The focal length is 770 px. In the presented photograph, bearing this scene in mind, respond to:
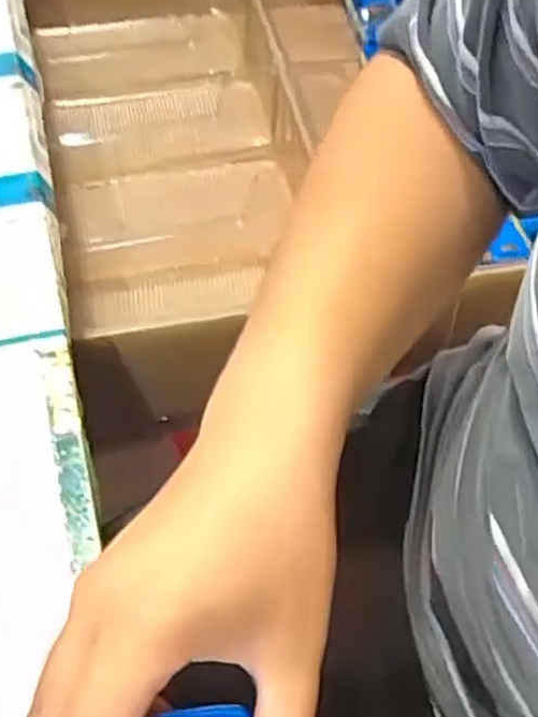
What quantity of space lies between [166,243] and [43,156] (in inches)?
7.07

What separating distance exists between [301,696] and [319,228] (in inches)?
7.66

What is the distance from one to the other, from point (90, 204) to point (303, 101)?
24.3cm

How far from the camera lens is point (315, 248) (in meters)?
0.343

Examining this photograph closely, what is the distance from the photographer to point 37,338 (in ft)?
1.480

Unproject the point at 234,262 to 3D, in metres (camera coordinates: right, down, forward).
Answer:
(-0.034, -0.090, 0.755)

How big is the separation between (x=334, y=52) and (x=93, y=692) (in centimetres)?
89.0

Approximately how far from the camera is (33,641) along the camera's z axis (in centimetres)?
34.3

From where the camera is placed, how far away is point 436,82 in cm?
34.3

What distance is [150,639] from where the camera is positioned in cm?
22.6

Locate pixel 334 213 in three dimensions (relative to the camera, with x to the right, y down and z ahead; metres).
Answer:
(0.028, -0.062, 0.347)

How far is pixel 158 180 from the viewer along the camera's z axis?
0.853 meters

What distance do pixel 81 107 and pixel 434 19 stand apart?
2.260ft

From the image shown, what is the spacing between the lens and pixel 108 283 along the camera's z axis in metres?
0.741

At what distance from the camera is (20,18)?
703mm

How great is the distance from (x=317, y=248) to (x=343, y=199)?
1.00 inches

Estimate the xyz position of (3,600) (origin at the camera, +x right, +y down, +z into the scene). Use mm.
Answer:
(-126, 115, 355)

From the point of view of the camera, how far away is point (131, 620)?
0.227 meters
